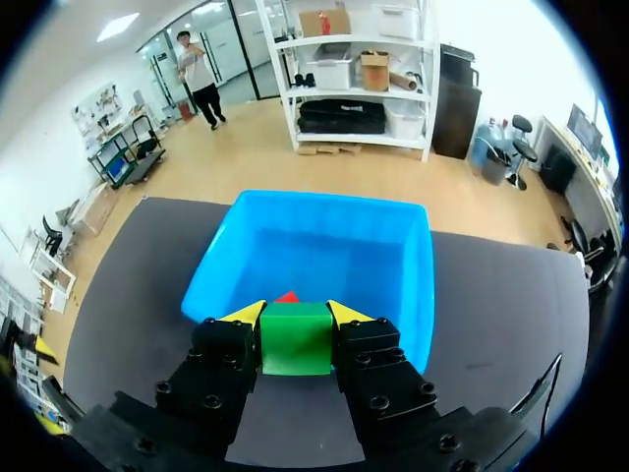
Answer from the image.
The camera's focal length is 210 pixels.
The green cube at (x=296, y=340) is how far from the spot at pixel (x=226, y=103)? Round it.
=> Close to 3.9 meters.
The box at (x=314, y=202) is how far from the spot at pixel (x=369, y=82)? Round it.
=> Close to 1.3 meters.
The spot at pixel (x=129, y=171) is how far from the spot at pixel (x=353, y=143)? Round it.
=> Close to 3.1 meters.
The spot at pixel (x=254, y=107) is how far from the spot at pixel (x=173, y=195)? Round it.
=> Close to 1.9 meters.
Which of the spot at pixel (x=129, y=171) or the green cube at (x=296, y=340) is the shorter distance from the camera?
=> Looks like the green cube at (x=296, y=340).
